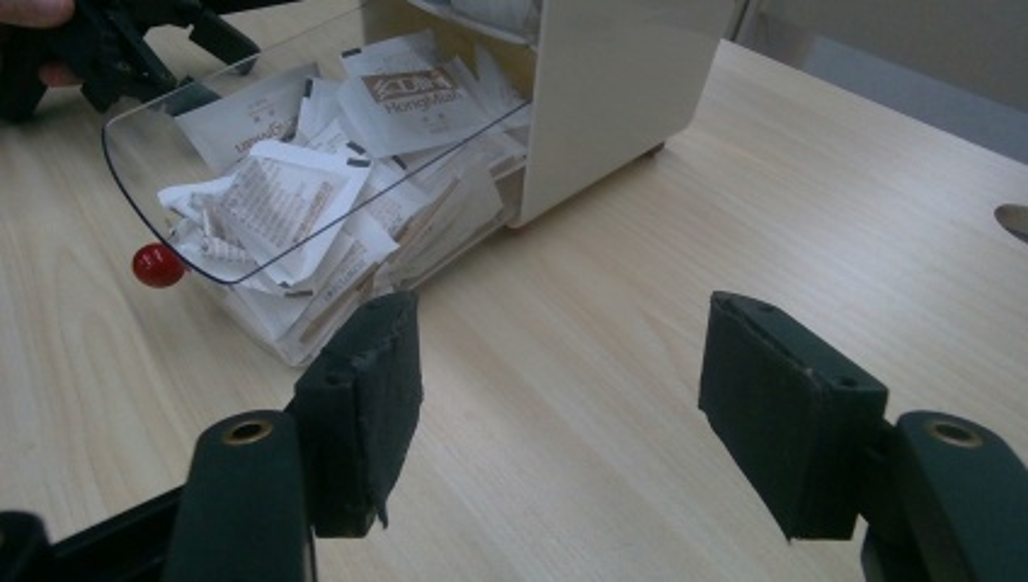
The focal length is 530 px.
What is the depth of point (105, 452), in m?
0.183
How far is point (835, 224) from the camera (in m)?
0.308
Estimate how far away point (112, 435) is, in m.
0.188
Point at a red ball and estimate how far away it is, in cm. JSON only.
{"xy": [158, 267], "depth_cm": 19.8}
